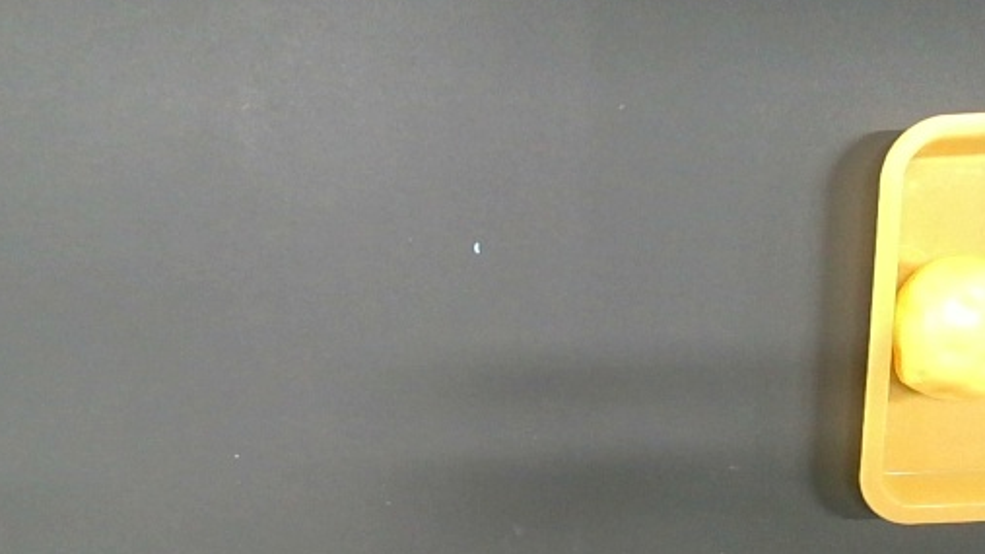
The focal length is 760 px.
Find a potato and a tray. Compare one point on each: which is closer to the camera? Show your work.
Potato: pixel (958, 329), depth ≈ 44.5 cm
Tray: pixel (879, 463), depth ≈ 49.2 cm
Compare the depths: 44.5 < 49.2
Closer: potato
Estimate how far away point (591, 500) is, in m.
0.526
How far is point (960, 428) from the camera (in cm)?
51.1
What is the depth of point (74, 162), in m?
0.480
